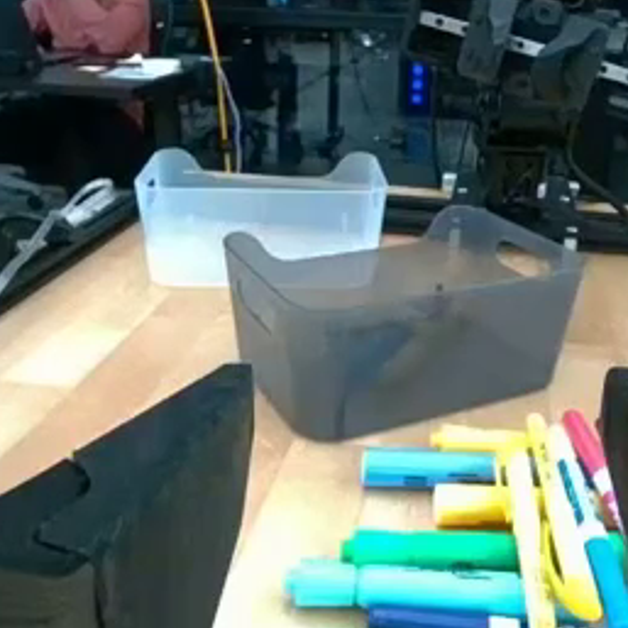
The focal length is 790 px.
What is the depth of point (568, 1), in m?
0.549
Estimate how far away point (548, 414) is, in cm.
46.9
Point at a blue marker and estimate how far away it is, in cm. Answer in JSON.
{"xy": [411, 470], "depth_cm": 38.8}
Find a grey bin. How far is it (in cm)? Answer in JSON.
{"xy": [394, 335], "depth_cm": 41.6}
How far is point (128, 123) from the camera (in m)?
2.534
